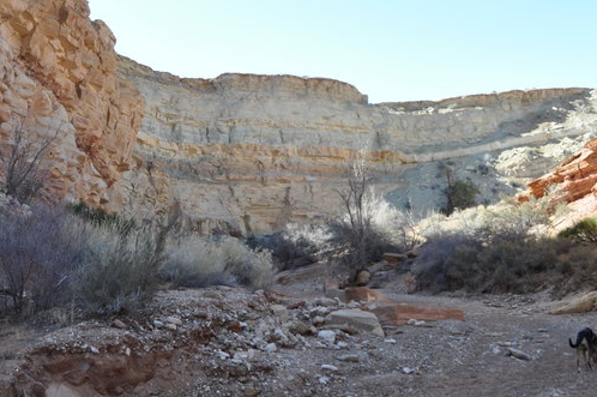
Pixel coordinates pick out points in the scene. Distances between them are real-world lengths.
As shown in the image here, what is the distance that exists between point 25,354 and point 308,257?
1835 centimetres

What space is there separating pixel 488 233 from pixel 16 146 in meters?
14.0

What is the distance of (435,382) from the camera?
5403mm

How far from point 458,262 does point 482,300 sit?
2.32 m

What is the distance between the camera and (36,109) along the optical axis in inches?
690

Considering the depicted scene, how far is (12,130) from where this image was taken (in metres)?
16.0

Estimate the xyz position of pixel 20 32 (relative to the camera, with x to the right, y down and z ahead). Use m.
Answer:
(-9.19, -5.55, 17.81)

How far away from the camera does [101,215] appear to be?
15478 millimetres

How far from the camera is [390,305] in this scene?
28.2ft

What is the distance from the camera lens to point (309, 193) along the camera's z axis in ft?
138

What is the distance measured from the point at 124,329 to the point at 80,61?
723 inches

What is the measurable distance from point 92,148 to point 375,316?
1652 centimetres

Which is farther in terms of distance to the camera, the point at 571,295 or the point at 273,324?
the point at 571,295

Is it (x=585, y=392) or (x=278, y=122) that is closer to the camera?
(x=585, y=392)

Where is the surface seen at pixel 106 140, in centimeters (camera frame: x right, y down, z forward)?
(-805, -247, 2251)

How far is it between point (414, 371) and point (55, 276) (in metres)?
3.93

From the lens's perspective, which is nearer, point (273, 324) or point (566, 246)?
point (273, 324)

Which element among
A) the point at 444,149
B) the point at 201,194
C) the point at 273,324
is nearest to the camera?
the point at 273,324

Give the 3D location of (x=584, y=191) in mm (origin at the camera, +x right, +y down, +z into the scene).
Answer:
(10877, -271, 18883)

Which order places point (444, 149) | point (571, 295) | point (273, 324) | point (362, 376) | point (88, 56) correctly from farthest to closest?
point (444, 149)
point (88, 56)
point (571, 295)
point (273, 324)
point (362, 376)

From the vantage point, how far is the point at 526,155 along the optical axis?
1679 inches

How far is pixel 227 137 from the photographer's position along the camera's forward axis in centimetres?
4359

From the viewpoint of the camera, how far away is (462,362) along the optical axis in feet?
20.2
